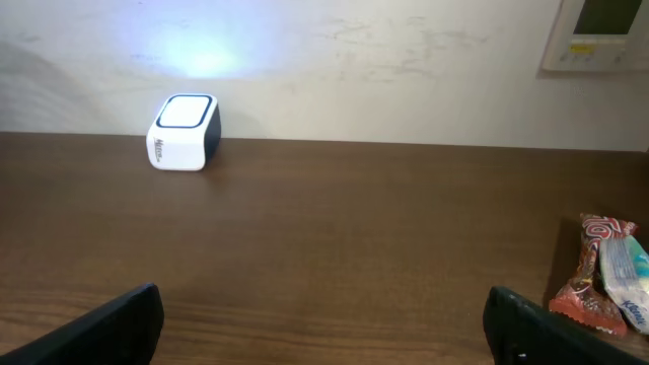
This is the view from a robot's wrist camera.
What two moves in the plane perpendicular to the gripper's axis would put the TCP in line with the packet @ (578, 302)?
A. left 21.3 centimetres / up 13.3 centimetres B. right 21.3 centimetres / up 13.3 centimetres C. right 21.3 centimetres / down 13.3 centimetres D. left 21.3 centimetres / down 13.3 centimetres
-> C
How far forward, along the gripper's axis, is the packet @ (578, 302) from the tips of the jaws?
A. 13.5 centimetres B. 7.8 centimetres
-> A
